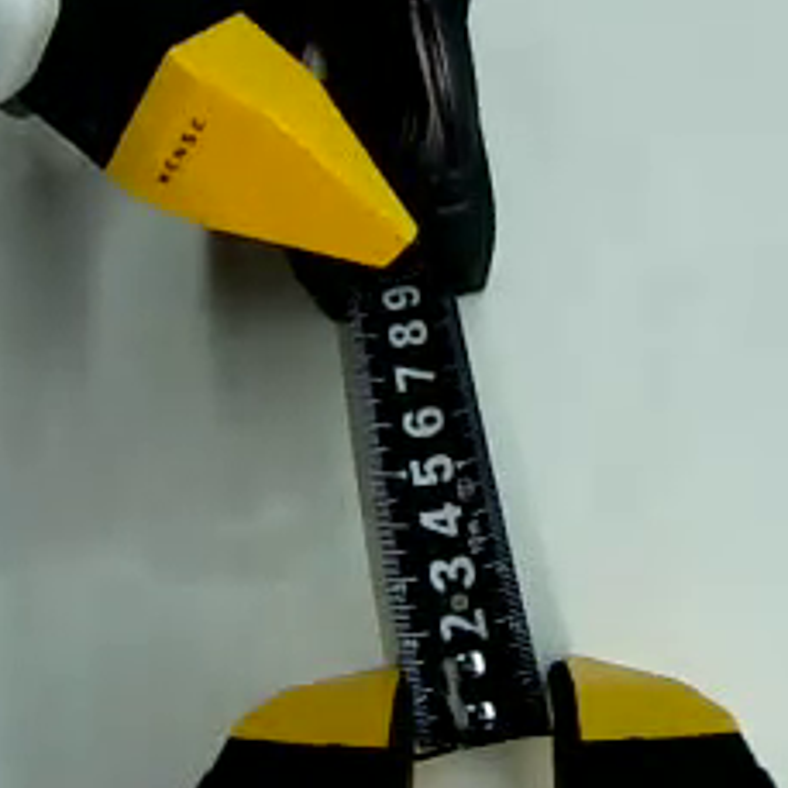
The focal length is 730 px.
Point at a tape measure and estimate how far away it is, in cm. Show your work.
Position in the image: (452, 600)
Opposite edges: (370, 521), (497, 492)
Size in pixels = √((497 − 370)² + (521 − 492)²) = 130 px
Actual size ≈ 2.3 cm
Distance from the camera = focal length × actual size / size in pixels = 730 × 2.3 / 130 = 12.9 cm
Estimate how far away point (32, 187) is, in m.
0.190
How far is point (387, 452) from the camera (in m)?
0.129
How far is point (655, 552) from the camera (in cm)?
13.6
